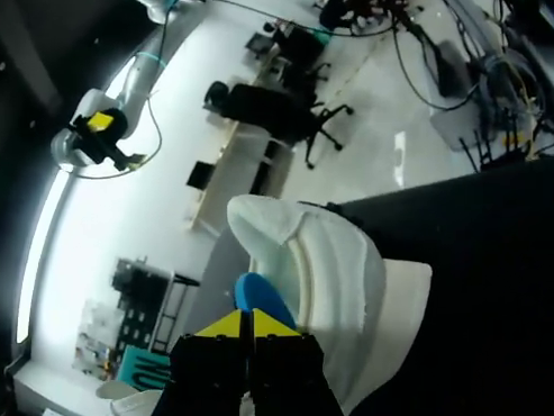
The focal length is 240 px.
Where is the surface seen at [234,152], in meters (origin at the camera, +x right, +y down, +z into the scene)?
(-0.597, -0.801, 3.299)

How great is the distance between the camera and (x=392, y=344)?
10.7cm

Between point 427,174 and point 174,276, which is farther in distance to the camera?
point 174,276

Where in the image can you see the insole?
(254,291)

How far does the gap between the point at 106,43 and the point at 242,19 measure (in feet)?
8.670

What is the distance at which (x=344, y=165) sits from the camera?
1.701 meters

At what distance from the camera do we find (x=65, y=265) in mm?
2080

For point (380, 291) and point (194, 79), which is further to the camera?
point (194, 79)

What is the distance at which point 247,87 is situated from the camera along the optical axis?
155.6 cm

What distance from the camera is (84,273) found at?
2.175 metres

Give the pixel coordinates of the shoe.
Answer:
(338,274)

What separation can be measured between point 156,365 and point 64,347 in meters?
3.354

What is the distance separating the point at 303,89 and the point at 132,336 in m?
3.007

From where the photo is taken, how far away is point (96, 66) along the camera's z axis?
221.7cm

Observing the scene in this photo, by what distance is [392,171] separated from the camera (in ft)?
4.005

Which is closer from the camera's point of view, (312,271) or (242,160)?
(312,271)

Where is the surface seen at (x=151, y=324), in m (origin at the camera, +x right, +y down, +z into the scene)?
(-1.347, 1.263, 2.093)

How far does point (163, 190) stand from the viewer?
2.762 m

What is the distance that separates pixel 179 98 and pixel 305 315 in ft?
12.095
